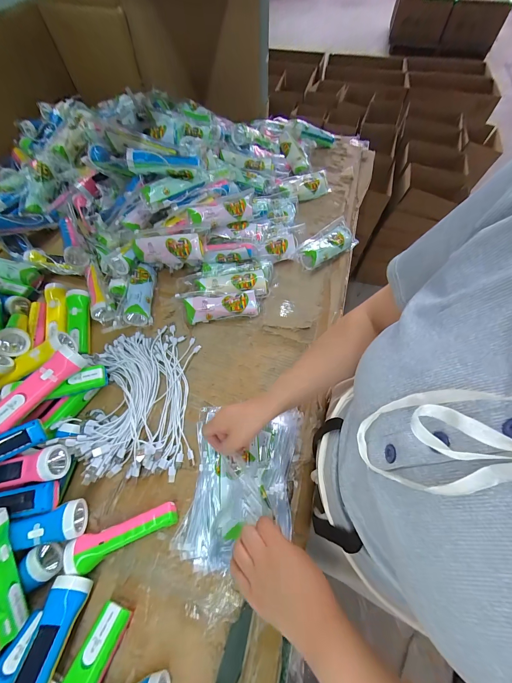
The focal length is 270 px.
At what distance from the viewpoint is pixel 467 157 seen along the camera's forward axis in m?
1.312

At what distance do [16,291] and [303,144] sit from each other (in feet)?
3.221

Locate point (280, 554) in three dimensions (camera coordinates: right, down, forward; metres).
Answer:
(0.027, 0.240, 0.302)

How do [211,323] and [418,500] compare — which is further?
[211,323]

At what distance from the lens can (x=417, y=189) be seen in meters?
1.179

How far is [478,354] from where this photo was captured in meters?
0.164

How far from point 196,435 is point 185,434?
0.021 meters

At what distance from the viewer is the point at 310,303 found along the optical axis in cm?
67.9

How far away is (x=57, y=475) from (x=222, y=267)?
20.43 inches

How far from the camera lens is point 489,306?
167mm

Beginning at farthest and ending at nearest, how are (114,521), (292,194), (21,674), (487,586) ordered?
(292,194) → (114,521) → (21,674) → (487,586)

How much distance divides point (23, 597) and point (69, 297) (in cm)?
54.6

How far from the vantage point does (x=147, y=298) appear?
631 millimetres

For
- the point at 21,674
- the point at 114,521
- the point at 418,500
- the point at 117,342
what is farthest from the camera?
the point at 117,342

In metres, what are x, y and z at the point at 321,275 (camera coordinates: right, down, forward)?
(0.176, -0.177, 0.712)

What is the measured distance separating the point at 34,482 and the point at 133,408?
175mm

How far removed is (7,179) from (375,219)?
141.2 centimetres

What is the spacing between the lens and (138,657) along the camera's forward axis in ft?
1.254

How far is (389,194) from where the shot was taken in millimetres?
1165

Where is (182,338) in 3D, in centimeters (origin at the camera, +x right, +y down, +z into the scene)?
(-16.8, -0.7, 61.4)

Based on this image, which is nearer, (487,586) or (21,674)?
(487,586)

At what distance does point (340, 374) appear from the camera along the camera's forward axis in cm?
40.0
